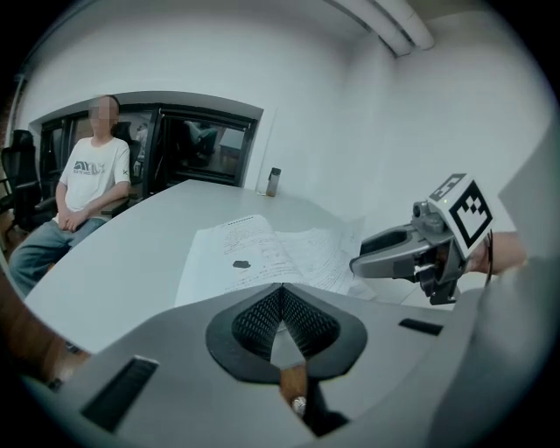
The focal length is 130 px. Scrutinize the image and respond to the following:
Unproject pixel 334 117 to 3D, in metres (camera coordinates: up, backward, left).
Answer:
(0.920, -0.949, -0.481)

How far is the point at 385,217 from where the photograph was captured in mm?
758

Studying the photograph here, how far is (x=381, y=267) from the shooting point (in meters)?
0.117

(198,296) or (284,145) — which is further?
(284,145)

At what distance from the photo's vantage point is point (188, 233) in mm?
264

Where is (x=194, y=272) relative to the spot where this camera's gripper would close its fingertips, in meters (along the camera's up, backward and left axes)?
(-0.026, -0.065, 0.140)

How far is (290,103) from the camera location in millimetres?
819

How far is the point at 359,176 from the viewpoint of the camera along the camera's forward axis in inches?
31.41

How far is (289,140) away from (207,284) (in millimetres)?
1073

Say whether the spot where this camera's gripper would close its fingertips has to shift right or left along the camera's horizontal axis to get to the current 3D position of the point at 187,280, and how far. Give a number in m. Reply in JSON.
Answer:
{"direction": "left", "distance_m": 0.142}

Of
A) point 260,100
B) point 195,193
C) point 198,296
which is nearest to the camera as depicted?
point 198,296

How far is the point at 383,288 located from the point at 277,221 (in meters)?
0.379

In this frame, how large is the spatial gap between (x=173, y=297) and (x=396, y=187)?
1.116 metres

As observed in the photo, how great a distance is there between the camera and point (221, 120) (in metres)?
0.923

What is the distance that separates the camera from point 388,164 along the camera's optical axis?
0.734 m

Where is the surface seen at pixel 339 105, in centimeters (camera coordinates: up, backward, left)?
(104.6, -90.8, -52.8)

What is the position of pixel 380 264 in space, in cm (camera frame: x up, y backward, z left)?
(-4.7, -11.8, -10.6)

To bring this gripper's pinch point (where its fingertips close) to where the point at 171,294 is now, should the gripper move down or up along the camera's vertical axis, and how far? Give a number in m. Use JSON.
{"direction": "down", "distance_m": 0.043}

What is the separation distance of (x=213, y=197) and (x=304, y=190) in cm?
80.2

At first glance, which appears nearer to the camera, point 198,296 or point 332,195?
point 198,296

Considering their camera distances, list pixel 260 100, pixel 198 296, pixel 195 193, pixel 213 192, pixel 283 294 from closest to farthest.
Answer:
pixel 283 294, pixel 198 296, pixel 195 193, pixel 213 192, pixel 260 100

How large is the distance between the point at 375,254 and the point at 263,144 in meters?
0.987

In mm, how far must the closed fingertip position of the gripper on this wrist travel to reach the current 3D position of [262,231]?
162

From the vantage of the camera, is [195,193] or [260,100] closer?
[195,193]

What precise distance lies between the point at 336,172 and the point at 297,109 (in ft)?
1.934

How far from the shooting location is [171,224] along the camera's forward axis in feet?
0.890

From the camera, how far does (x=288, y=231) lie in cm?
41.6
